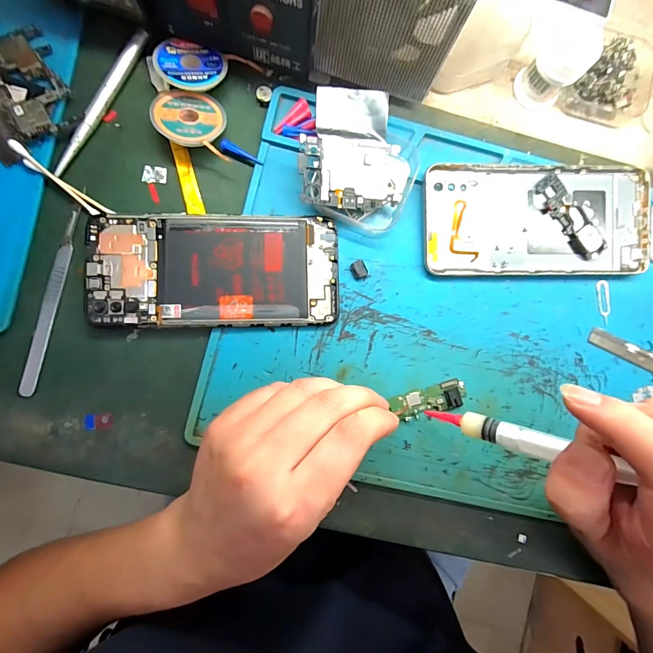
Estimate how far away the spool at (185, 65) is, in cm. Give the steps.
Edges: (151, 61), (227, 69)
Physical span parallel to the image plane ≈ 5.0 cm
Span in pixels = √((227 - 151)² + (69 - 61)²) = 76 px
Focal length ≈ 340 px
Distance = focal length × physical span / span in pixels = 340 × 5.0 / 76 = 22.4 cm
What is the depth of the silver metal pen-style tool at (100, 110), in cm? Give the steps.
Edges: (146, 31), (56, 175)
Physical span parallel to the image plane ≈ 11.1 cm
Span in pixels = √((146 - 56)² + (175 - 31)²) = 170 px
Distance = focal length × physical span / span in pixels = 340 × 11.1 / 170 = 22.2 cm
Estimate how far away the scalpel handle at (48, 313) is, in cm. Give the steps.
Edges: (76, 208), (24, 397)
Physical span parallel to the image plane ≈ 12.5 cm
Span in pixels = √((76 - 24)² + (397 - 208)²) = 196 px
Distance = focal length × physical span / span in pixels = 340 × 12.5 / 196 = 21.7 cm
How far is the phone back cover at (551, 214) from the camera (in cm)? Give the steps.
Edges: (423, 220), (649, 220)
Physical span parallel to the image plane ≈ 15.8 cm
Span in pixels = 649 - 423 = 226 px
Distance = focal length × physical span / span in pixels = 340 × 15.8 / 226 = 23.8 cm
